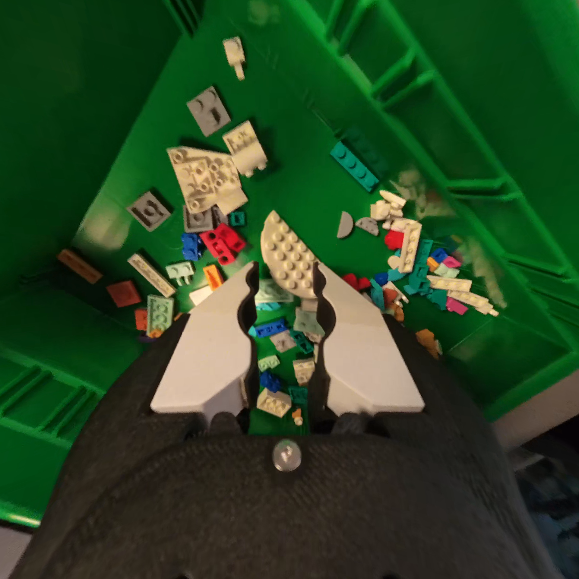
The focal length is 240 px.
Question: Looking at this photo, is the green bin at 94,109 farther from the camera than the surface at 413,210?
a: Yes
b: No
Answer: b

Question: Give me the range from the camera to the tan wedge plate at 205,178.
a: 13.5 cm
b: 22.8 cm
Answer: a

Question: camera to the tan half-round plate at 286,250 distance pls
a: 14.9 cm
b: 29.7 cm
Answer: a

